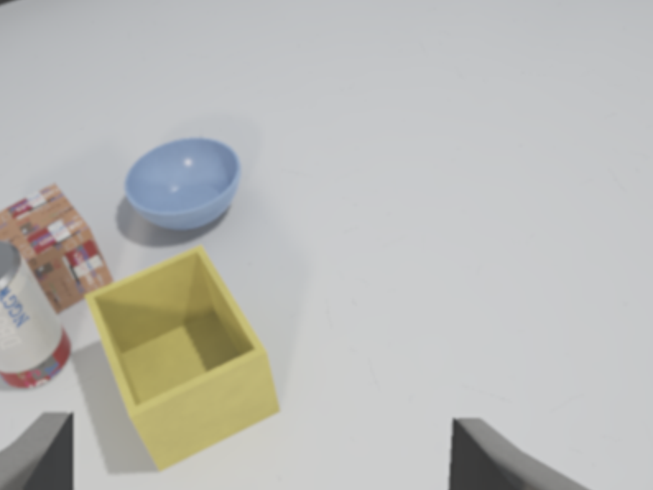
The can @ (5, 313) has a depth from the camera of 46 cm.
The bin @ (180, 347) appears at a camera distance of 55 cm.
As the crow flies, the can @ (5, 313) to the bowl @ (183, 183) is 27 cm.
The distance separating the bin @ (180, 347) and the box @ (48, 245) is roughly 14 cm.
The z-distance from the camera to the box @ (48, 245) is 54 cm.
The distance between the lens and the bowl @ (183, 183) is 69 cm.
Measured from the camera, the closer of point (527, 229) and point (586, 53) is point (527, 229).
